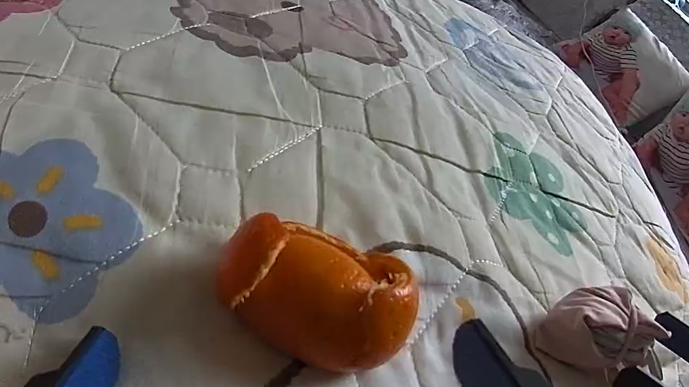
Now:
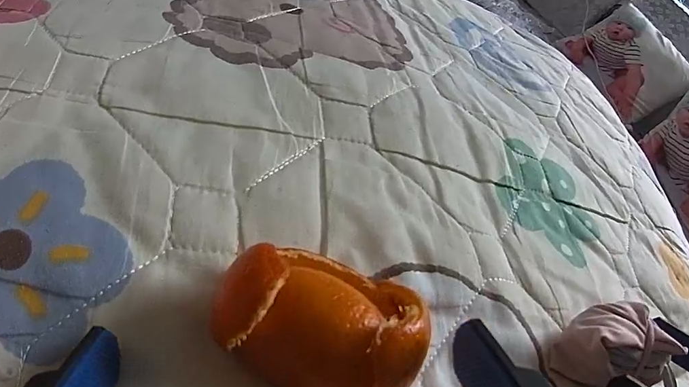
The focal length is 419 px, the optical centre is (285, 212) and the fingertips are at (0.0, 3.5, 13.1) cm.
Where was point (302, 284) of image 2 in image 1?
[300, 250]
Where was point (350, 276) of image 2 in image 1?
[344, 248]
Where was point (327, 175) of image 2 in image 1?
[324, 160]
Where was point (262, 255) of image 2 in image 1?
[264, 221]
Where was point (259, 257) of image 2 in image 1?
[261, 222]
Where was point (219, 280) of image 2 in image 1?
[223, 248]
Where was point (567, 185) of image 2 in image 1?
[555, 178]
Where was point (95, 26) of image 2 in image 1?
[106, 18]
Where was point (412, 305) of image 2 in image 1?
[401, 272]
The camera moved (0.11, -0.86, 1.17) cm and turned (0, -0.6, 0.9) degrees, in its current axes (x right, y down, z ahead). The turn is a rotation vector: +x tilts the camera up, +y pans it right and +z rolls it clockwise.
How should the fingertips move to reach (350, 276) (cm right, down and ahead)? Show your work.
Same point in image 1: (344, 248)
Lens distortion: small
Corrected for the turn = (344, 248) rotated by (0, 0.6, -0.9) degrees = (349, 247)
Shift in y = 247 - 276 = -29 px
Pixels from centre = 247 - 212 = 35 px
Depth = (focal length * move down - pixels from centre * move ahead) / shift = (419 * (-0.86) - 35 * 1.17) / (-29) = (-360.34 - 40.95) / (-29) = -401.29 / (-29) = 13.8 cm
Right of the camera = (x - centre x) * depth / focal length = (350 - 285) * 13.8 / 419 = 2.1 cm
Down from the camera = (y - centre y) * depth / focal length = (276 - 212) * 13.8 / 419 = 2.1 cm
Offset = (right, down, depth) - fingertips = (2.1, 2.1, 13.8) - (0.0, 3.5, 13.1) = (2.1, -1.4, 0.7) cm
Is that point where the fingertips would close? maybe
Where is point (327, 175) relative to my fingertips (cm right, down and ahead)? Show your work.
Same point in image 1: (324, 160)
Lens distortion: small
Corrected for the turn = (324, 160) rotated by (0, 0.6, -0.9) degrees = (328, 159)
Shift in y = 159 - 175 = -16 px
Pixels from centre = 159 - 212 = -53 px
Depth = (focal length * move down - pixels from centre * move ahead) / shift = (419 * (-0.86) - (-53) * 1.17) / (-16) = (-360.34 - (-62.01)) / (-16) = -298.33 / (-16) = 18.6 cm
Right of the camera = (x - centre x) * depth / focal length = (327 - 285) * 18.6 / 419 = 1.9 cm
Down from the camera = (y - centre y) * depth / focal length = (175 - 212) * 18.6 / 419 = -1.6 cm
Offset = (right, down, depth) - fingertips = (1.9, -1.6, 18.6) - (0.0, 3.5, 13.1) = (1.9, -5.1, 5.5) cm
Is that point where the fingertips would close? no
